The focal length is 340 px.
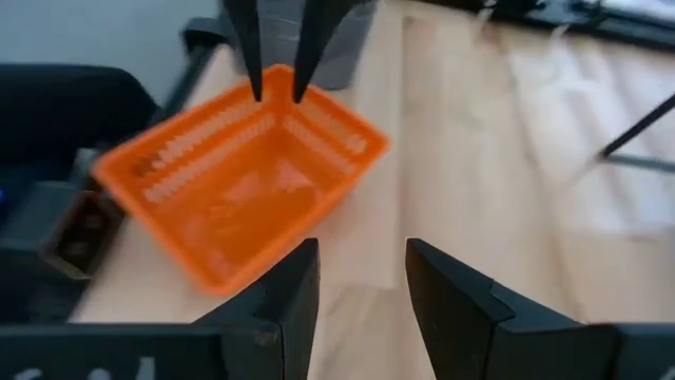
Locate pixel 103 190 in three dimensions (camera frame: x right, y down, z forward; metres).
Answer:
(-0.153, -0.001, 0.225)

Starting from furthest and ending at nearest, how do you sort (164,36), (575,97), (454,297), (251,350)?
1. (164,36)
2. (575,97)
3. (454,297)
4. (251,350)

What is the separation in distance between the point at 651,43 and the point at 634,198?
1.043ft

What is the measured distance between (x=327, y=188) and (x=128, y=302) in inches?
6.26

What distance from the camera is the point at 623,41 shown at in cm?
48.6

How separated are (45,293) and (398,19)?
45.6 cm

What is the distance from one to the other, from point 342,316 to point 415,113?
21.7 cm

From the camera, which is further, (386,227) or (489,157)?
(489,157)

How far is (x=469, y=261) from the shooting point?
0.861ft

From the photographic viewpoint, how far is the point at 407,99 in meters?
0.359

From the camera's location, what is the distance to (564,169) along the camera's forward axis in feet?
1.088

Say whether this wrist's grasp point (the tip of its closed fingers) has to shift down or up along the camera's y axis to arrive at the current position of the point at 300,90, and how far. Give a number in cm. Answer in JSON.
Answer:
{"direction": "up", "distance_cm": 8.6}

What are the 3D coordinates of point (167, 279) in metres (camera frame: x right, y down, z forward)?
(-0.111, 0.058, 0.226)

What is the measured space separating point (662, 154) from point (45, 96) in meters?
0.773

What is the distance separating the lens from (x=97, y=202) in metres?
0.208

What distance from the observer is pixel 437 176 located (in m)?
0.306

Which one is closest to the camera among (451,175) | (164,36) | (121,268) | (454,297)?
(454,297)

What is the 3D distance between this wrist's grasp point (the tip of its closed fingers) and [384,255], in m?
0.152

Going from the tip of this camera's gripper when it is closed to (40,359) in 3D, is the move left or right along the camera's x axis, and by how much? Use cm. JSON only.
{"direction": "left", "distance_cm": 4.1}

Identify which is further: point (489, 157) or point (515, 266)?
point (489, 157)

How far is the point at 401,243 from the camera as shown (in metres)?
0.264

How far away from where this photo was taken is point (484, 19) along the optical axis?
47.1 cm

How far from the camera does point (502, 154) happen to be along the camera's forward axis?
0.332 meters

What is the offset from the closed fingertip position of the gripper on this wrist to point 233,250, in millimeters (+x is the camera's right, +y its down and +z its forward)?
(-82, 23, 134)

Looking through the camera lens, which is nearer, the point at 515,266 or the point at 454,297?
the point at 454,297

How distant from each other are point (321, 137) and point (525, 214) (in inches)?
7.42

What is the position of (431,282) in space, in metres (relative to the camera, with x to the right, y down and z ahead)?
(0.024, 0.023, 0.086)
